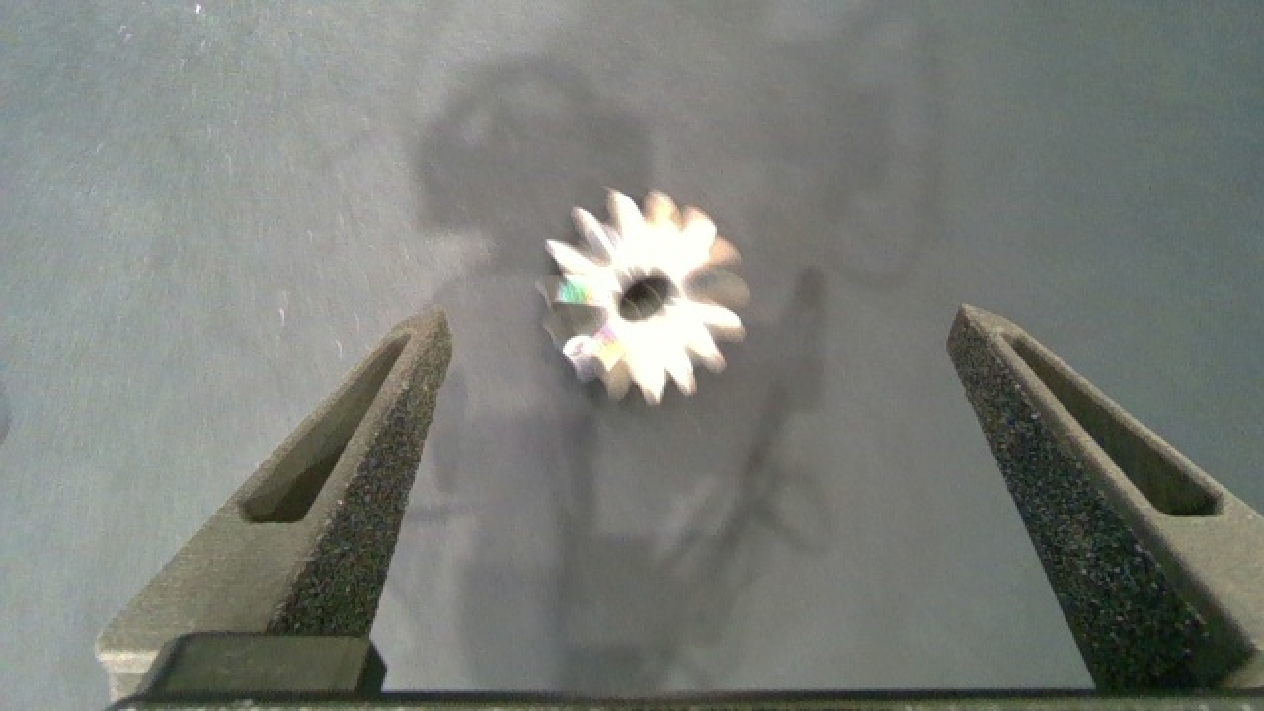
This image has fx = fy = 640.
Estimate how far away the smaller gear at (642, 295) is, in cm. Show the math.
Physical span ~ 5.0 cm
Endpoints: (574, 209), (696, 362)
Span in the image = sqrt((696 - 574)**2 + (362 - 209)**2) = 196 px
Distance = focal length * physical span / span in the image = 640 * 5.0 / 196 = 16.3 cm
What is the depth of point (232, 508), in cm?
7.7
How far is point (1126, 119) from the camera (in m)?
0.196
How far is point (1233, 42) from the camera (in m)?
0.195
